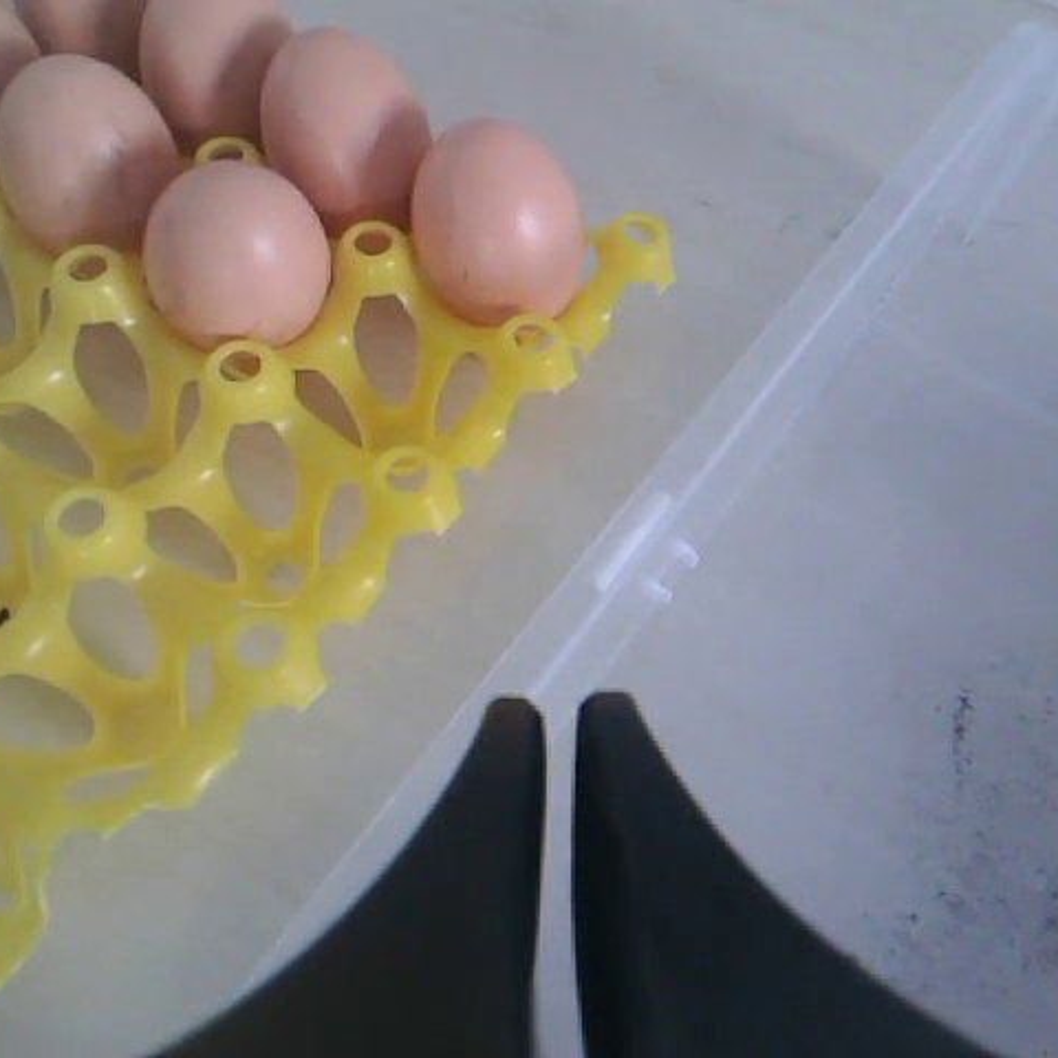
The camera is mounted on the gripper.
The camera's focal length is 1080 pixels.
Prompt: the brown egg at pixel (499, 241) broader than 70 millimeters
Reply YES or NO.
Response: NO.

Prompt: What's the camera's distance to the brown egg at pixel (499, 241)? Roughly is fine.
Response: 10 inches.

